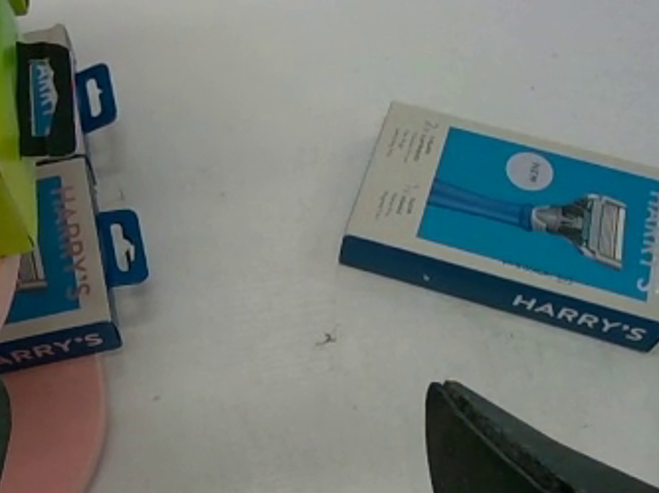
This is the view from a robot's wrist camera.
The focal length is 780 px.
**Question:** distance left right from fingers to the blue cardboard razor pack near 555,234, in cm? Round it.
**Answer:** right: 18 centimeters

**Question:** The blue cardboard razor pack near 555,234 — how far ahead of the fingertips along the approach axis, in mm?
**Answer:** 241 millimeters

